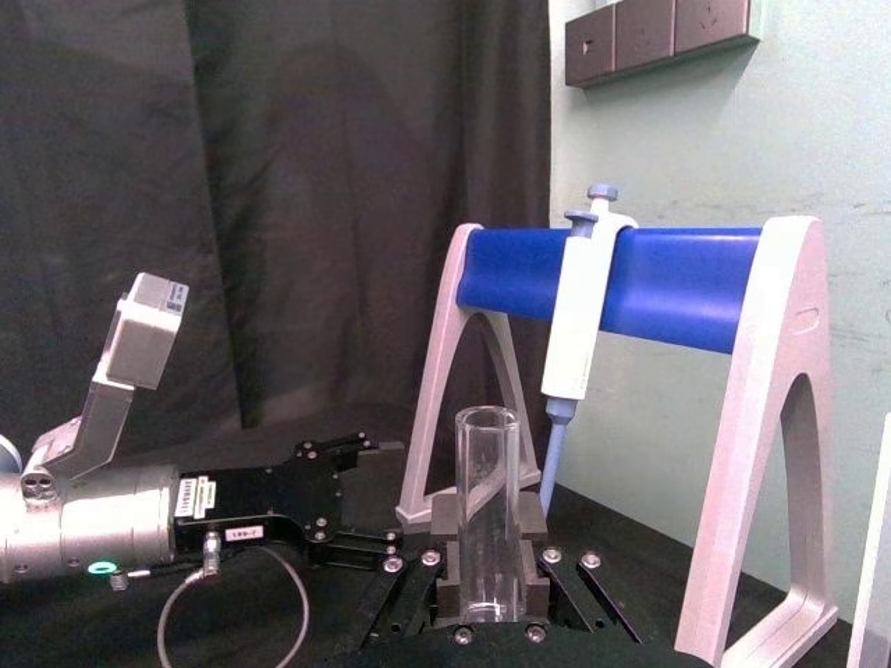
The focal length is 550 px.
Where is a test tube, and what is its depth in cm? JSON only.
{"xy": [499, 437], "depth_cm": 13.6}
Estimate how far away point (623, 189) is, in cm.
80.1
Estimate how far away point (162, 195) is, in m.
0.645
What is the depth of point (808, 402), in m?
0.305
